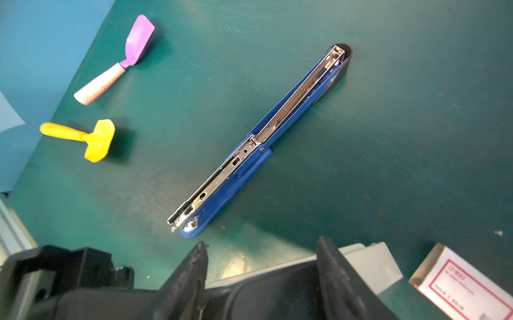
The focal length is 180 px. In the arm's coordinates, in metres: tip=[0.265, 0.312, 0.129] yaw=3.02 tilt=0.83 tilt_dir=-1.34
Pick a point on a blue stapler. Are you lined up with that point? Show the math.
Blue stapler: pixel (258, 143)
Spot straight below the gripper: (293, 225)
Error right in the image ≈ -0.030 m
Error up in the image ≈ 0.082 m
Image right, in the arm's axes = (cos(yaw), sin(yaw)) = (cos(3.02), sin(3.02)) = (-0.993, 0.121)
Image up, in the arm's axes = (-sin(yaw), cos(yaw)) = (-0.121, -0.993)
Move = error right × image right + error up × image up = -0.030 × (-0.993, 0.121) + 0.082 × (-0.121, -0.993) = (0.020, -0.085) m
New position = tip + move = (0.265, 0.312) + (0.020, -0.085) = (0.285, 0.227) m
Distance to move = √(0.020² + (-0.085)²) = 0.087 m
Lined up (within 0.02 m)? 0.087 ≥ 0.02, so no
